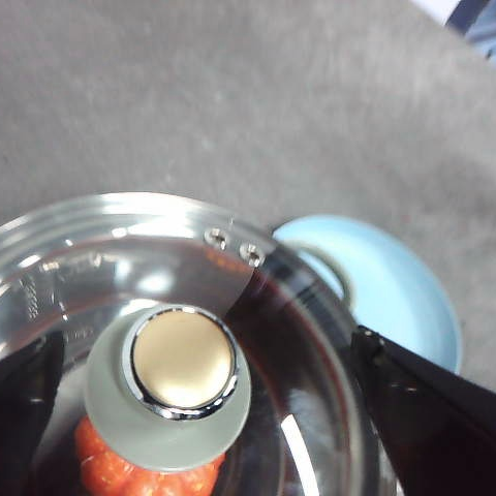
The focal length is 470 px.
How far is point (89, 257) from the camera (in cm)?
27.6
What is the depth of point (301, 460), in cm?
28.1
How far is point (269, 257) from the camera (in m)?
0.29
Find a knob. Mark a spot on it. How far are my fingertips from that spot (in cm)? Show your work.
Where the fingertips would meet: at (208, 343), depth ≈ 13.3 cm
Knob: at (181, 361), depth ≈ 18.0 cm
Ahead = object depth - fingertip depth = 18.0 - 13.3 = 4.7 cm
Right of the fingertips ≈ -1.1 cm
Down from the fingertips ≈ 1.6 cm
Total distance = √(ahead² + right² + down²) = √(4.7² + (-1.1)² + 1.6²) = 5.1 cm
